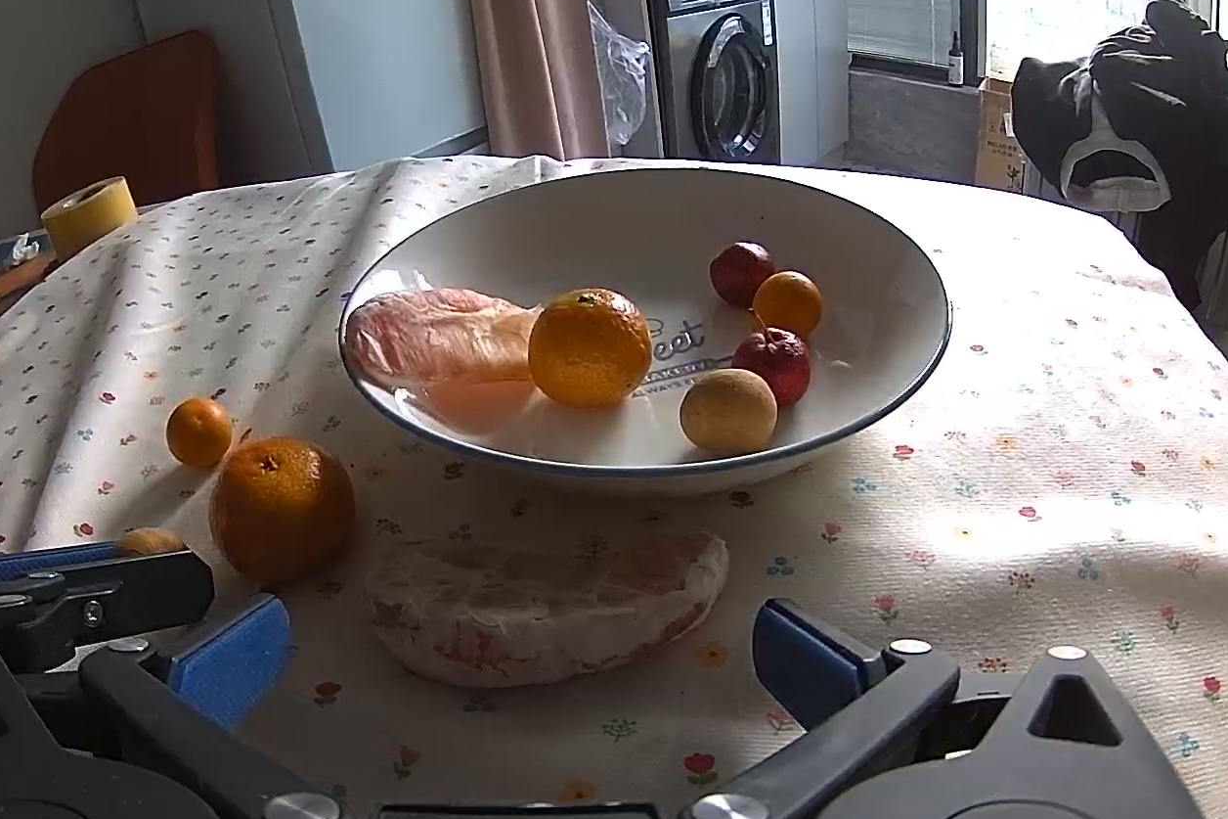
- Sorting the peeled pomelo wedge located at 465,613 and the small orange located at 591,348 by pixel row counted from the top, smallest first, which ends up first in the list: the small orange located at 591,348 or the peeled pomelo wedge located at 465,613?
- The small orange.
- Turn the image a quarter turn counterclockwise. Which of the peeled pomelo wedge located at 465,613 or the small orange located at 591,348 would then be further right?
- The peeled pomelo wedge.
